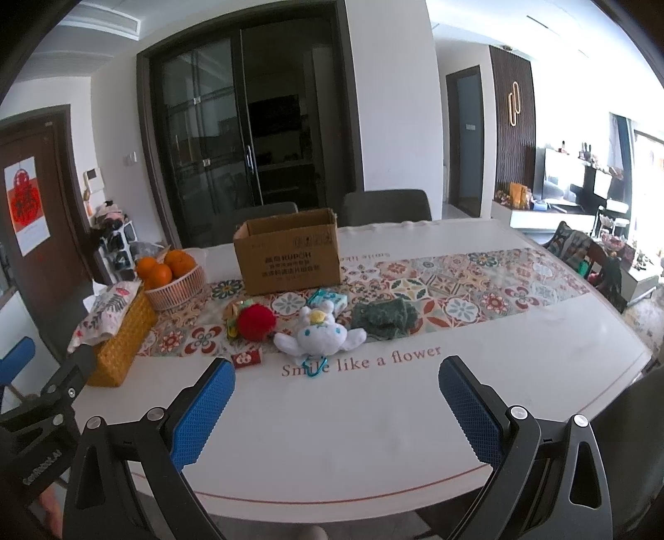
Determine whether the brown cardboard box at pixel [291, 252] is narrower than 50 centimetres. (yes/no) Yes.
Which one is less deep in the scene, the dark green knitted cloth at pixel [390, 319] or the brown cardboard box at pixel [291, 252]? dark green knitted cloth
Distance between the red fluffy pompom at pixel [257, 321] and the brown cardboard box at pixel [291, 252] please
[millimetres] 176
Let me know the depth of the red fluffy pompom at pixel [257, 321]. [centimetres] 45.3
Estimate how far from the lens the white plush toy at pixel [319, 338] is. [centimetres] 40.4
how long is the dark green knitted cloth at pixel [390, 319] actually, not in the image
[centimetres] 12.6
